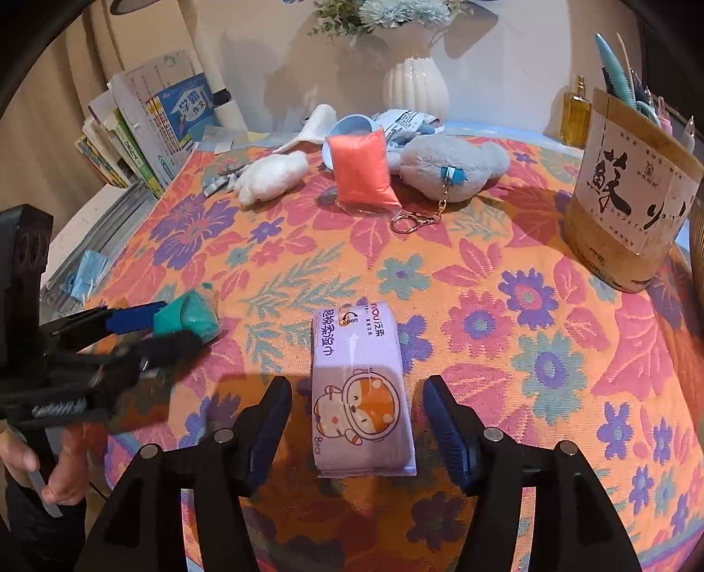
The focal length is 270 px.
Q: Give me the range from the camera to pixel (277, 362). (Unit: millimeters) Roughly is fine. Number only.
A: 144
Q: How far is pixel (199, 206) from where the picture was taken, in millimeters? Roughly is fine. Number only.
A: 298
Q: Please determine how far apart pixel (277, 362) and pixel (294, 106) are. (Unit: millimeters) Roughly is fine. Number only.
A: 506
Q: Note to self: check how much farther pixel (294, 106) is from the camera than pixel (253, 416). (Unit: millimeters) Roughly is fine. Number only.
A: 323
